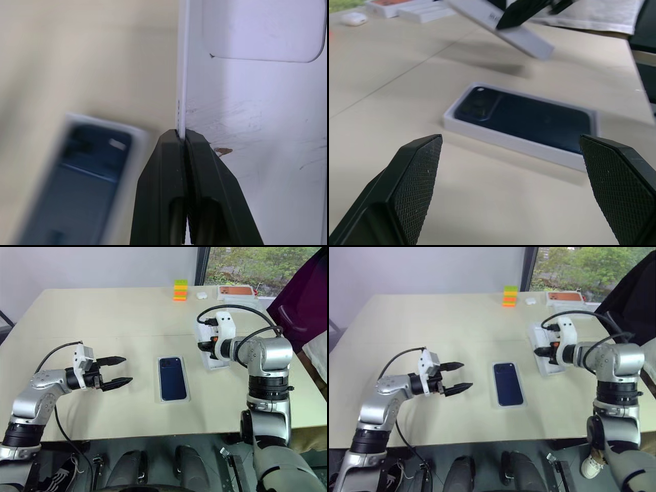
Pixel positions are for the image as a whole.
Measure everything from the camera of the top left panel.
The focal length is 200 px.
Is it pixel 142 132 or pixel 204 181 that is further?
pixel 142 132

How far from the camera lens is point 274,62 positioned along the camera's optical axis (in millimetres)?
119

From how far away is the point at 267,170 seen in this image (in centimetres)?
10.8

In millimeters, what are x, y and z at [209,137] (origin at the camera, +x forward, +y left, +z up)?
(108, -26, -8)

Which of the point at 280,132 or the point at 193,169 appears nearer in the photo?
the point at 193,169

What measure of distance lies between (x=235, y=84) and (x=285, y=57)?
0.036 m

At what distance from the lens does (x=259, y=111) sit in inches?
4.41

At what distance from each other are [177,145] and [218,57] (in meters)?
0.070

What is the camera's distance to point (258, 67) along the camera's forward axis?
11.8 centimetres

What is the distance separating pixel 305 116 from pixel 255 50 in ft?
0.156

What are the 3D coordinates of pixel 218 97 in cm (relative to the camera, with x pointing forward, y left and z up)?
(11.3, -3.3, 1.4)

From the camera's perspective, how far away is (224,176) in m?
0.065

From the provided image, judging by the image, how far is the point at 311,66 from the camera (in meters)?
0.118

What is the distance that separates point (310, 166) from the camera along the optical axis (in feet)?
0.349

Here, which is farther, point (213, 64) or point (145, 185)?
point (213, 64)

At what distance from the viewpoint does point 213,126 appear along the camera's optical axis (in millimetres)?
109
